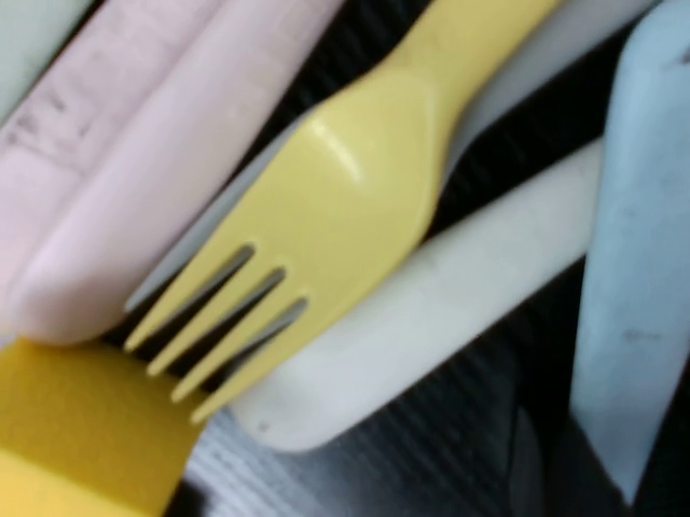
(1) Range to the yellow fork at [325, 206]?
(a) 9.3 cm
(b) 5.0 cm
Solution: (a)
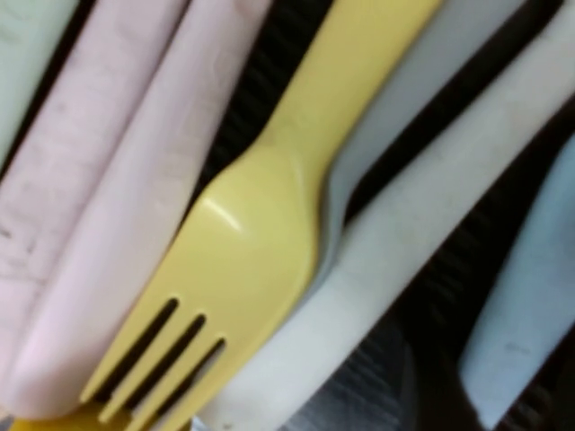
(2) Range to the spot at pixel [98, 109]?
(a) 17.7 cm
(b) 4.7 cm
(c) 9.1 cm
(d) 34.4 cm
Solution: (c)
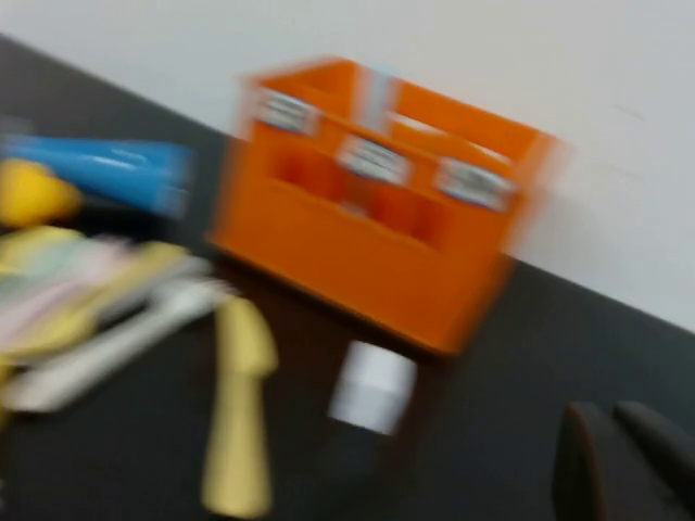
(3) Range to the holder at [380, 207]?
(a) 20.4 cm
(b) 43.6 cm
(c) 92.9 cm
(d) 198.0 cm
Solution: (b)
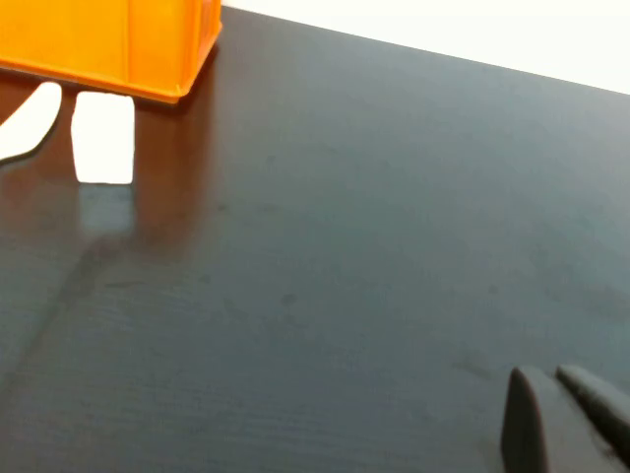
(4) Range to the spot at pixel [277, 359]?
(a) 51.9 cm
(b) 26.3 cm
Solution: (b)
